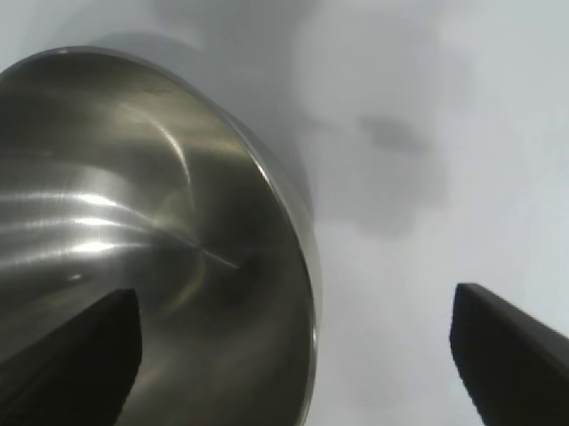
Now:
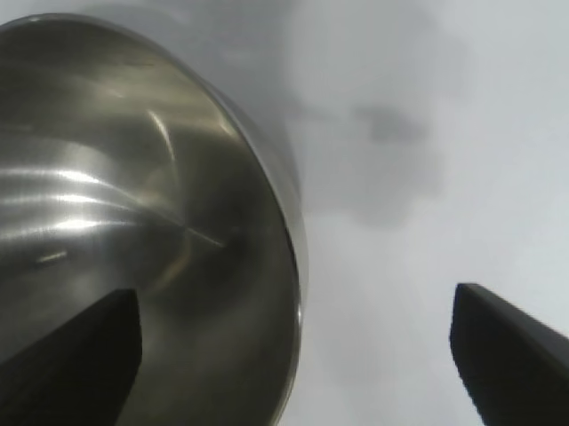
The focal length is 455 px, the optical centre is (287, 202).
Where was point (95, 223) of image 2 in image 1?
[112, 245]
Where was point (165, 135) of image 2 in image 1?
[182, 158]
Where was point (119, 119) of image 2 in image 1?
[136, 143]
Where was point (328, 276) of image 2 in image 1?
[342, 297]
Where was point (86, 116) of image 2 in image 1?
[105, 141]
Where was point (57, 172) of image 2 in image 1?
[76, 196]
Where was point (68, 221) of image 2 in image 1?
[85, 244]
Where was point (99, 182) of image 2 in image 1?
[116, 205]
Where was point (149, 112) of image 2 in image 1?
[167, 136]
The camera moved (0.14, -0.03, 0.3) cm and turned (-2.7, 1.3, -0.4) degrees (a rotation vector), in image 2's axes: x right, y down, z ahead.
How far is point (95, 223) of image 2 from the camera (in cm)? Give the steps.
Same point in image 1: (112, 245)
Lens distortion: small
With the camera's turn undone = (112, 245) rotated by (2.7, -1.3, 0.4) degrees = (100, 222)
Parallax in x = 100 − 95 = 5 px, too small to triangulate
Depth ≈ 27.3 cm
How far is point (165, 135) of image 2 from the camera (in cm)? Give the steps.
Same point in image 1: (182, 158)
Lens distortion: small
With the camera's turn undone = (182, 158) rotated by (2.7, -1.3, 0.4) degrees = (171, 135)
Parallax in x = 171 − 165 = 6 px, too small to triangulate
Depth ≈ 25.5 cm
